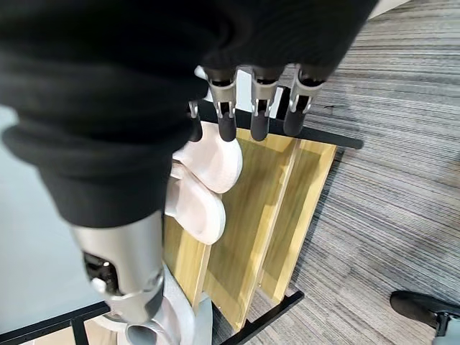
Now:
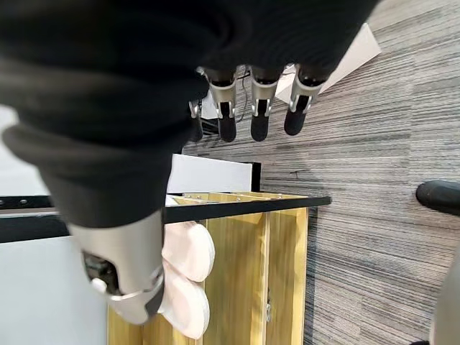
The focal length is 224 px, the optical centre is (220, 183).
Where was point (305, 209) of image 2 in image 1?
[334, 148]
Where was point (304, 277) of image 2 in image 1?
[310, 215]
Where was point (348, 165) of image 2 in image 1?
[398, 108]
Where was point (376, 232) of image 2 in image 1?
[400, 186]
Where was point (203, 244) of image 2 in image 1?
[231, 155]
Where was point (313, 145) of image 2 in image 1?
[364, 76]
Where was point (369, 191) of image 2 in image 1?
[411, 141]
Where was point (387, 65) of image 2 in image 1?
out of view
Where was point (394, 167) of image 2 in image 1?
[452, 118]
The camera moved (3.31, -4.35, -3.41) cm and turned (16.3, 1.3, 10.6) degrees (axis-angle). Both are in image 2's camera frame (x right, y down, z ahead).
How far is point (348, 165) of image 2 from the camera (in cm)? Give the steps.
Same point in image 1: (398, 108)
Lens distortion: small
Corrected for the turn = (398, 108) rotated by (-16.3, -1.3, -10.6) degrees = (368, 147)
Parallax in x = 368 - 348 = 20 px
Pixels from centre = 368 - 220 = 148 px
Depth = (focal length * move right - pixels from centre * move ahead) / parallax = (224 * 3.31 - 148 * (-3.41)) / 20 = (741.44 - (-504.68)) / 20 = 1246.12 / 20 = 62.3 cm
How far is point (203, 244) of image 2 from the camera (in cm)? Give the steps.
Same point in image 1: (231, 155)
Lens distortion: small
Corrected for the turn = (231, 155) rotated by (-16.3, -1.3, -10.6) degrees = (227, 218)
Parallax in y = 218 - 244 = -26 px
Pixels from centre = 218 - 183 = 35 px
Depth = (focal length * move down - pixels from centre * move ahead) / parallax = (224 * (-4.35) - 35 * (-3.41)) / (-26) = (-974.4 - (-119.35)) / (-26) = -855.05 / (-26) = 32.9 cm
